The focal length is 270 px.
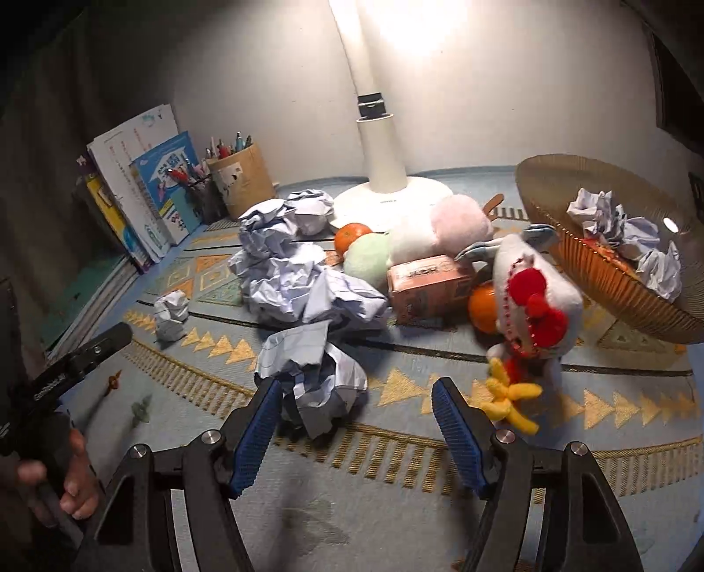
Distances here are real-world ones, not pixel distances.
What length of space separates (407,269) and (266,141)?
15.95 inches

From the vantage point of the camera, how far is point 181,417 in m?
0.180

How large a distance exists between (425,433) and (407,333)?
74 millimetres

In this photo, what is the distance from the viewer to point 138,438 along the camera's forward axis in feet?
0.559

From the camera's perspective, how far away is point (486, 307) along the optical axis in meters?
0.152

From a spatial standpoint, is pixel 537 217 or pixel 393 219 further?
pixel 393 219

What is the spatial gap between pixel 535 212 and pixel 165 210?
58.1 cm

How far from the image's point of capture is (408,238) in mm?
178

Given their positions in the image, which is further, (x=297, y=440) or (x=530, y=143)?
(x=530, y=143)

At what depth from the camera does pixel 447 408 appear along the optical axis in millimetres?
98

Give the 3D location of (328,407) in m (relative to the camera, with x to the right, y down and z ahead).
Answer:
(-0.014, 0.051, 0.138)

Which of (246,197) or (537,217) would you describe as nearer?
(537,217)

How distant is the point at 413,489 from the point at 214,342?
21.0cm

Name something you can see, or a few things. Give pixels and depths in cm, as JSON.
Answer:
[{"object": "white desk lamp", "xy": [383, 176], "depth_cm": 31.0}, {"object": "wicker bowl", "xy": [585, 264], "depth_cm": 11.7}, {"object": "red bow", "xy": [535, 304], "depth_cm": 9.4}, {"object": "small pink box", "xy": [429, 286], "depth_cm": 16.6}]

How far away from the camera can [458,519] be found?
0.100 meters

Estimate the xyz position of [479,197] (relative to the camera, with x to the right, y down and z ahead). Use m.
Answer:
(0.162, -0.150, 0.304)

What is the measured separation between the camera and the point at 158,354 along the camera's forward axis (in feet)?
0.792

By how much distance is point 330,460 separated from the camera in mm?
140
